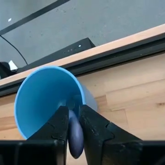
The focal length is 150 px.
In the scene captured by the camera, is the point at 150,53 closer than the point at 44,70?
No

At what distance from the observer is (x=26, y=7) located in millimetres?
1516

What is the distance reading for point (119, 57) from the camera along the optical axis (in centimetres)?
21.2

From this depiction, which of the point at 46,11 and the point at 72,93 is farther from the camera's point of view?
the point at 46,11

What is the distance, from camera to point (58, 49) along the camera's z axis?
1.258 metres

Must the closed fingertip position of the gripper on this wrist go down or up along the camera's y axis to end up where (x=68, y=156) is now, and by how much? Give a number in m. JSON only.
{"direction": "down", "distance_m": 0.094}

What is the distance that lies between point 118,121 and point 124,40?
114 mm

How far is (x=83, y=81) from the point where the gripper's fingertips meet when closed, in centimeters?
13.3

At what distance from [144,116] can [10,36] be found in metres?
1.660

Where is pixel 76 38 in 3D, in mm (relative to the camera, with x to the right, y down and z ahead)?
(-50, -362, 1222)

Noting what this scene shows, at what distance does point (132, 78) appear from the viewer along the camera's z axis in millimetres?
220

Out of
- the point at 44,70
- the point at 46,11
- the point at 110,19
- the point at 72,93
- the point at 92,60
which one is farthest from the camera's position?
the point at 46,11

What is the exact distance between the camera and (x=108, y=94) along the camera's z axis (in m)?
0.226

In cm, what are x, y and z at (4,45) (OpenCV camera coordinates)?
(-85.1, -40.7, 152.2)

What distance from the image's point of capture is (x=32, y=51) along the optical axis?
1.356m

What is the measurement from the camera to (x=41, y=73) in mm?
152

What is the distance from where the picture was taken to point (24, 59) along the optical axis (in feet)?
4.514

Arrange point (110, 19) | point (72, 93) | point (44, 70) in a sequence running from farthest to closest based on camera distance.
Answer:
point (110, 19), point (72, 93), point (44, 70)

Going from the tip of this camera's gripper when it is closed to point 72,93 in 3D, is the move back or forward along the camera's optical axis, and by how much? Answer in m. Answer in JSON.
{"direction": "forward", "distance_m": 0.090}

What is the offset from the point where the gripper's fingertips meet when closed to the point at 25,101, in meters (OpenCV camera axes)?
(-0.058, 0.002, 0.049)

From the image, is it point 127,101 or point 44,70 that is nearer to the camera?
point 44,70

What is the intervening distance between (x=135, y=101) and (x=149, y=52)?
2.65 inches

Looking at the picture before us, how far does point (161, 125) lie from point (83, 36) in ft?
3.589

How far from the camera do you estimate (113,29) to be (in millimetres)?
1133

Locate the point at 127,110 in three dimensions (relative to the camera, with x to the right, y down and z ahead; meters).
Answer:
(0.061, 0.039, 0.213)

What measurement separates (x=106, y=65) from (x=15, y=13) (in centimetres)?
172.8

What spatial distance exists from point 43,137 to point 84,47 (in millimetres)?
603
